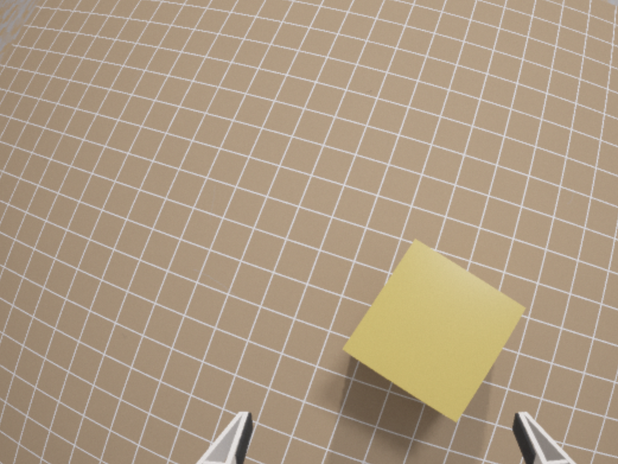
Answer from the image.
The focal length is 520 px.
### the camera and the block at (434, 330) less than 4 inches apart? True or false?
False

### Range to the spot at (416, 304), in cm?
Around 20.8 centimeters

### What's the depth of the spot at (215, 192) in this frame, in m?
Around 0.295 meters

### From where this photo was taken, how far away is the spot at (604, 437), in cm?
Around 22.7 centimeters

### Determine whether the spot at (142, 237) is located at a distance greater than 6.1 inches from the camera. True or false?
True

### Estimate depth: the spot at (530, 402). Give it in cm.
Around 23.9 centimeters

